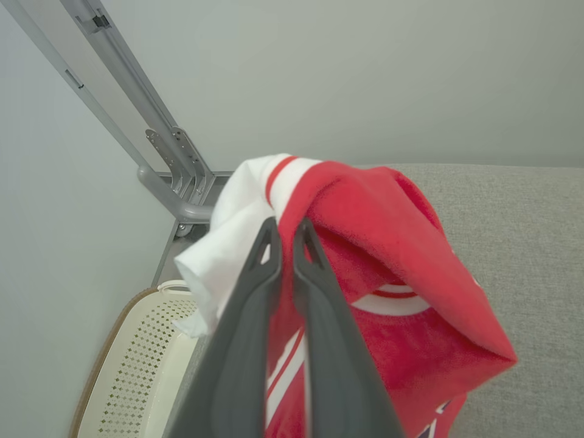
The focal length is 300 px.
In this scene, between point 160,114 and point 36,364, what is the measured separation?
448 millimetres

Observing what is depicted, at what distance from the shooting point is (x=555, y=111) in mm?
450

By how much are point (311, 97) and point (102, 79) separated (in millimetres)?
351

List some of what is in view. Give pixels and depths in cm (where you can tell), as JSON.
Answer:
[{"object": "garment", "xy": [387, 243]}, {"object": "cream basket", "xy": [131, 365], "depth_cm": 49.4}]

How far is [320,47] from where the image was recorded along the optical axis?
42.3cm

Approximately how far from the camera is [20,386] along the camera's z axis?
348mm

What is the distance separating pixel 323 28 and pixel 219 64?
0.564ft

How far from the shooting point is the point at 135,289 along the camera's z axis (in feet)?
1.757

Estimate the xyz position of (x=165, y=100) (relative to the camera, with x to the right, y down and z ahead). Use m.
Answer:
(-0.233, -0.219, 0.528)

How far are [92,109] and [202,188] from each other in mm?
297

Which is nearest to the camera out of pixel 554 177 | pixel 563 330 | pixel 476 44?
pixel 563 330

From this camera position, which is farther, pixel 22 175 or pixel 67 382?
pixel 67 382

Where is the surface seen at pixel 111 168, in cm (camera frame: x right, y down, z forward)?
(-29.8, -8.3, 46.9)

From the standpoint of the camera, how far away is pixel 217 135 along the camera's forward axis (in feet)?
1.936

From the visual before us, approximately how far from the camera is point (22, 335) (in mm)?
351

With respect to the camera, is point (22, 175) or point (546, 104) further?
point (546, 104)

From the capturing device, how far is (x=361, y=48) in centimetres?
41.8

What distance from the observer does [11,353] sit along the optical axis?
338mm
